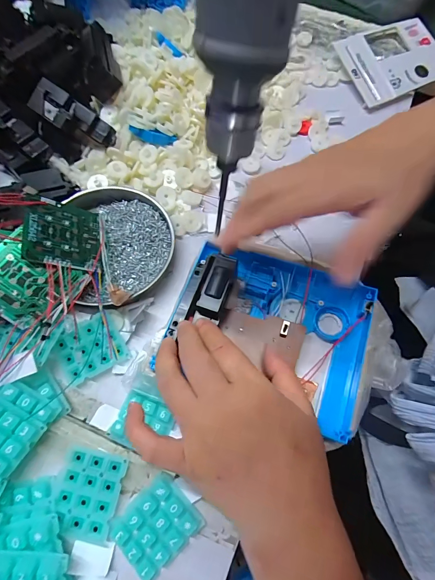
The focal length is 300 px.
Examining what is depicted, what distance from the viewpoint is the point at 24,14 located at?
37.6cm

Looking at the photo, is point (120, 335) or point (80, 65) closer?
point (120, 335)

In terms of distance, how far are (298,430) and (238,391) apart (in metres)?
0.042

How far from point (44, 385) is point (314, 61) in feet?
1.781

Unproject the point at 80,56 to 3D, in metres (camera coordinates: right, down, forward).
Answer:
(-0.164, -0.280, 0.372)

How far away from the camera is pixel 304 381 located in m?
0.252

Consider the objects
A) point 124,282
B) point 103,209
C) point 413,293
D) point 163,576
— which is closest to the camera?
point 163,576

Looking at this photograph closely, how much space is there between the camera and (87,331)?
0.931ft

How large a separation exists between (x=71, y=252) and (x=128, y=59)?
0.281 m

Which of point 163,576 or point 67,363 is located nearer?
point 163,576

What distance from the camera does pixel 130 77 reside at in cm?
38.8

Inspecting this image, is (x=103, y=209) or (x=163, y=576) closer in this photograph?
(x=163, y=576)

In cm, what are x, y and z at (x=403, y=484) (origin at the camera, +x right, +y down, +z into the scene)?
(17.2, 17.9, 27.6)

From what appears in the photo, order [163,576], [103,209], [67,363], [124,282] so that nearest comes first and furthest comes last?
[163,576], [67,363], [124,282], [103,209]

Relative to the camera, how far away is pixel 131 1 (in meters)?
0.454

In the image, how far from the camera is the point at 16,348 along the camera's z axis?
25.6cm

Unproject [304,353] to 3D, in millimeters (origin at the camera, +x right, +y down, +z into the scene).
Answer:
(80, 59, 279)

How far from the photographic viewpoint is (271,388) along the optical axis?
0.188 metres

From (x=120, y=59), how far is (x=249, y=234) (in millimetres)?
340

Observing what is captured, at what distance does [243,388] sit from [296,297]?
0.122 m

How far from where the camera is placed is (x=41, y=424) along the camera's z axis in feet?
0.782

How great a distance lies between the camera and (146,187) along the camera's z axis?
35.1cm

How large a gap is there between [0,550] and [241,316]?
234 mm
